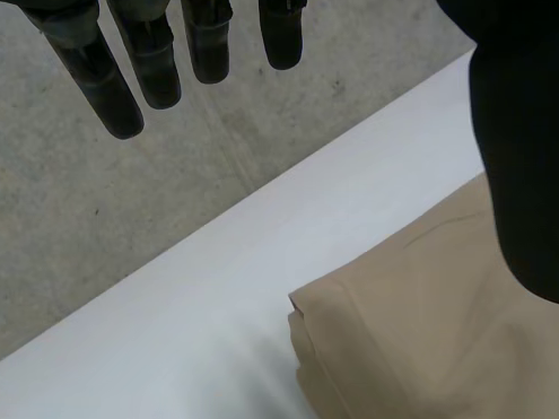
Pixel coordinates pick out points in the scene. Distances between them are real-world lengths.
Distance (point column 57, row 137, point column 242, row 224): 26.0 centimeters
camera distance point column 374, row 93 minus point column 242, row 224: 15.4 centimeters
farther from camera (point column 57, row 137 vs point column 364, row 121): point column 364, row 121
